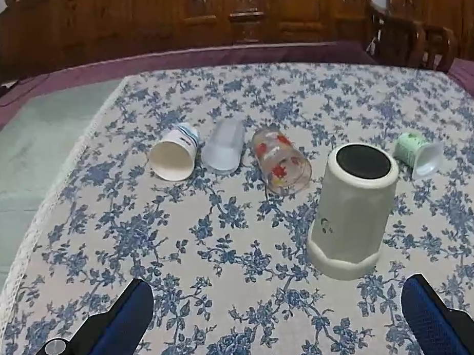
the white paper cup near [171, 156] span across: 3.6 in
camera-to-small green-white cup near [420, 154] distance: 18.0 in
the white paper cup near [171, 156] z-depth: 17.7 in
